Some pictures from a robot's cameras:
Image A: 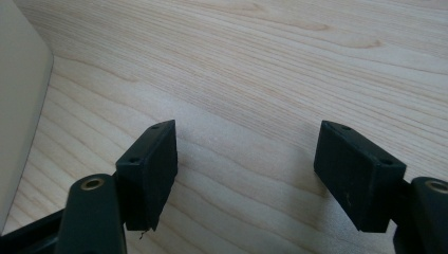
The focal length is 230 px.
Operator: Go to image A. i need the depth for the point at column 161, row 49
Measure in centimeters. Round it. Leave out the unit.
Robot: 15
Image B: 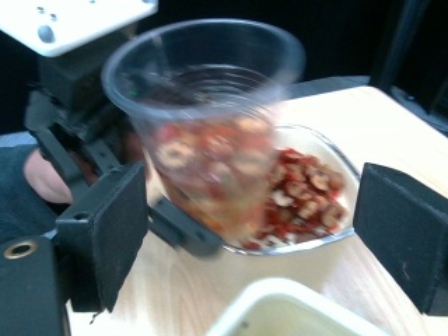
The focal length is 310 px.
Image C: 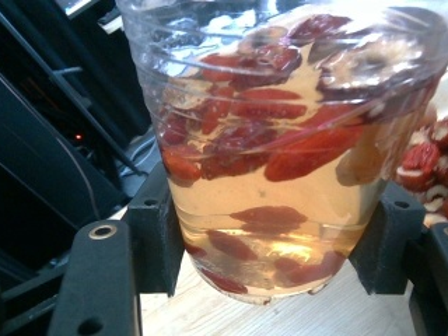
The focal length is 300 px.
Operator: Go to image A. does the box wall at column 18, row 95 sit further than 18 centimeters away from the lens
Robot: no
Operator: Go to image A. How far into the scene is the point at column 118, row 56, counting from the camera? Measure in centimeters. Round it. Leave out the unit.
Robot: 14
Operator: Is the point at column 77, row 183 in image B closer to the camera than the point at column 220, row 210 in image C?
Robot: no
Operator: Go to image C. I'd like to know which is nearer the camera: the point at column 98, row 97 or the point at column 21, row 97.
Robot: point at column 21, row 97
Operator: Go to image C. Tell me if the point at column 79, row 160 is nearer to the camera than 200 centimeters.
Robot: yes
